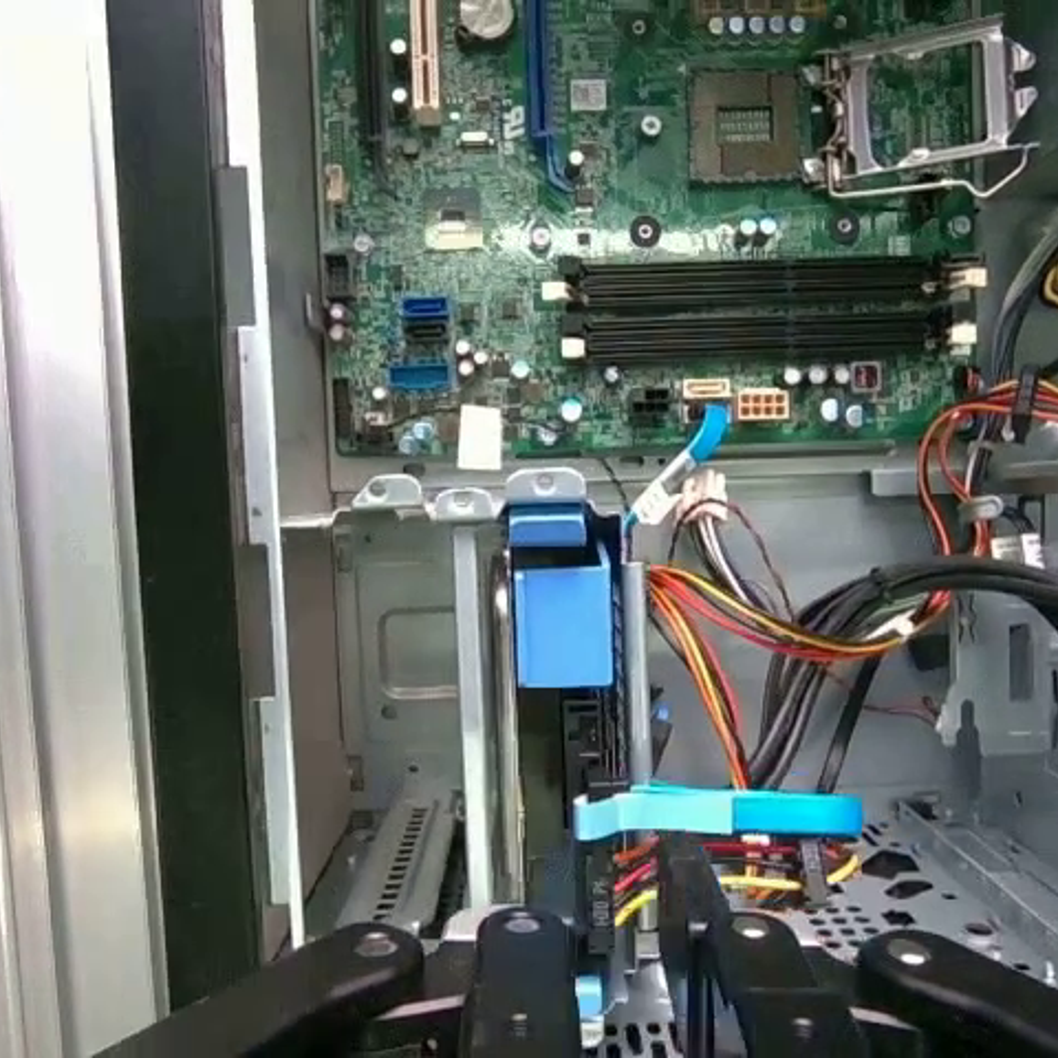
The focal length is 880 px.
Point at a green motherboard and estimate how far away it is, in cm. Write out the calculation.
Location: (576, 214)
Opposite edges: (325, 228), (973, 228)
Size in the image = 973 − 325 = 648 px
Actual size ≈ 24.9 cm
Depth = focal length × actual size ÷ size in the image = 880 × 24.9 ÷ 648 = 33.8 cm
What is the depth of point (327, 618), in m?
0.338
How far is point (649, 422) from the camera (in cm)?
33.6
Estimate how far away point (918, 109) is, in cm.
33.0
